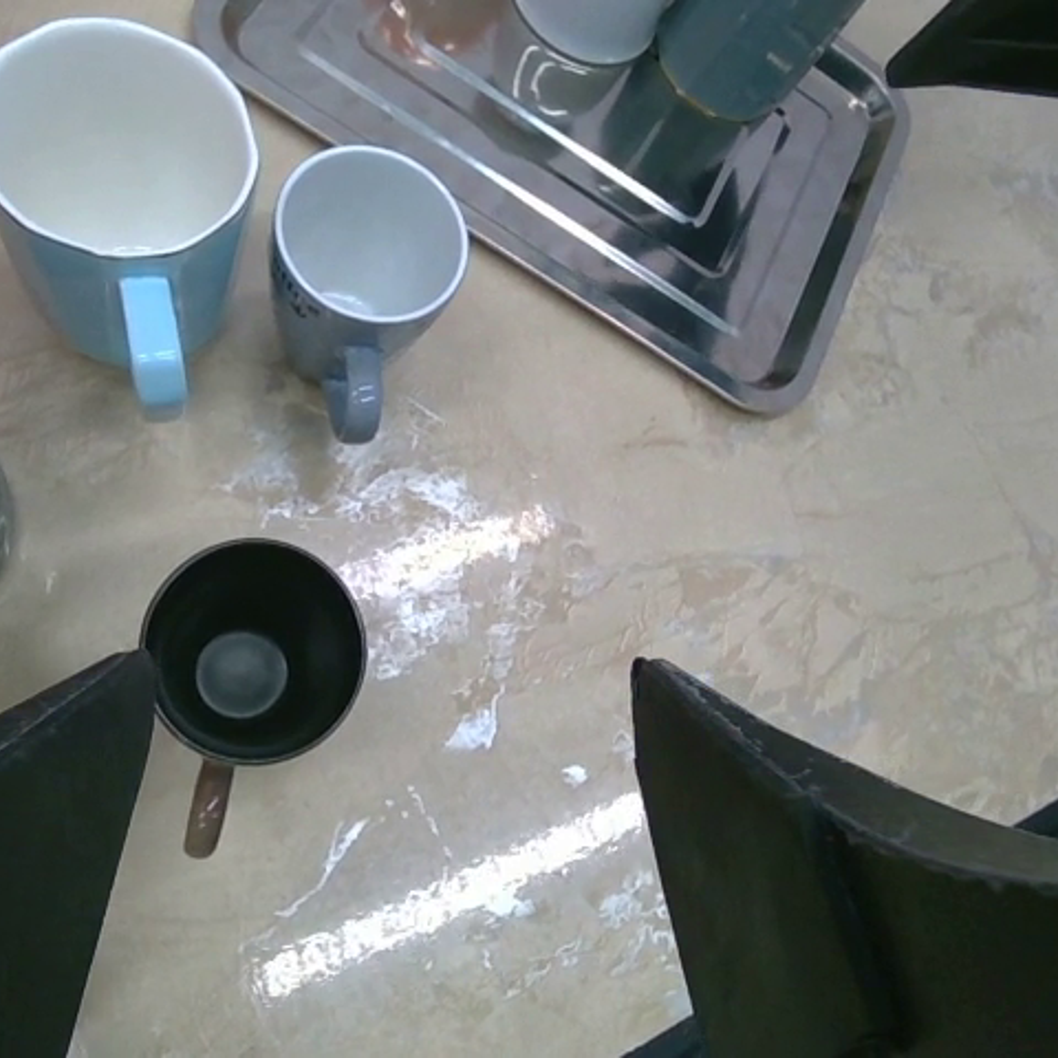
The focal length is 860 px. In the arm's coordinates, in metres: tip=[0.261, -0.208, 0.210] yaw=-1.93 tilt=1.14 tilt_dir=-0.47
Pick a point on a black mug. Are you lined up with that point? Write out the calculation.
Black mug: pixel (254, 629)
Going straight down, the gripper lands at: (310, 725)
Error right in the picture ≈ -0.016 m
Error up in the picture ≈ 0.040 m
Picture right, in the arm's axes = (cos(yaw), sin(yaw)) = (cos(-1.93), sin(-1.93)) = (-0.352, -0.936)
Picture up, in the arm's axes = (-sin(yaw), cos(yaw)) = (0.936, -0.352)
Move = error right · picture right + error up · picture up = -0.016 · (-0.352, -0.936) + 0.040 · (0.936, -0.352) = (0.043, 0.001) m
New position = tip + move = (0.261, -0.208) + (0.043, 0.001) = (0.304, -0.207) m
Length of the move = √(0.043² + 0.001²) = 0.043 m
Lined up (within 0.02 m)? 0.043 ≥ 0.02, so no
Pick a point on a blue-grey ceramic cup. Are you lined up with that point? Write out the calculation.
Blue-grey ceramic cup: pixel (366, 225)
Going straight down, the gripper lands at: (310, 725)
Error right in the picture ≈ 0.015 m
Error up in the picture ≈ 0.189 m
Picture right, in the arm's axes = (cos(yaw), sin(yaw)) = (cos(-1.93), sin(-1.93)) = (-0.352, -0.936)
Picture up, in the arm's axes = (-sin(yaw), cos(yaw)) = (0.936, -0.352)
Move = error right · picture right + error up · picture up = 0.015 · (-0.352, -0.936) + 0.189 · (0.936, -0.352) = (0.172, -0.081) m
New position = tip + move = (0.261, -0.208) + (0.172, -0.081) = (0.433, -0.289) m
Length of the move = √(0.172² + (-0.081)²) = 0.190 m
Lined up (within 0.02 m)? 0.190 ≥ 0.02, so no
